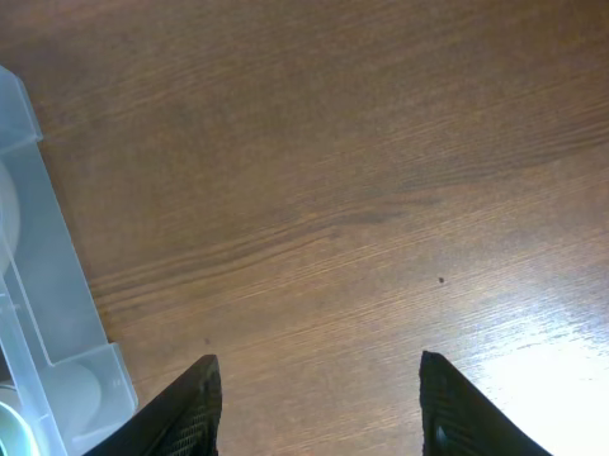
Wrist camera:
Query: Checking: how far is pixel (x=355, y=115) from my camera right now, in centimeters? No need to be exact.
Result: Close to 38 centimeters.
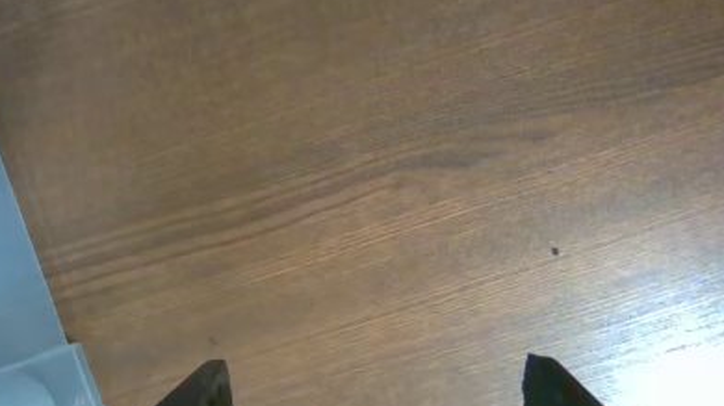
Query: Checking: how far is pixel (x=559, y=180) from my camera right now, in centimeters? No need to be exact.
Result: Close to 37 centimeters.
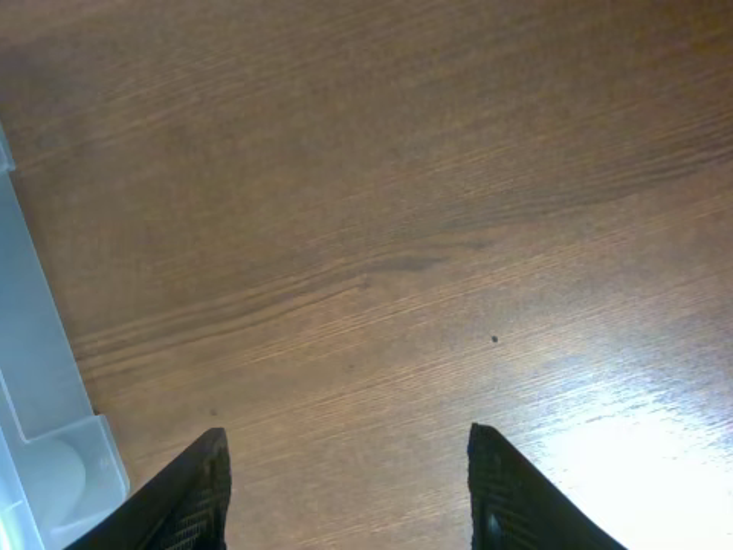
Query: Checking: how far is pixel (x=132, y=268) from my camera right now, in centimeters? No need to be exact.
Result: Close to 37 centimeters.
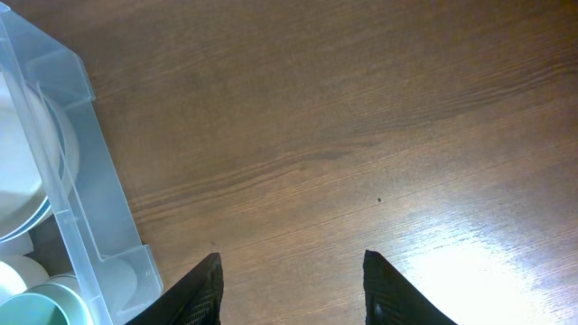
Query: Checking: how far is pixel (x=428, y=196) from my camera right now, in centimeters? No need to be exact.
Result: Close to 37 centimeters.
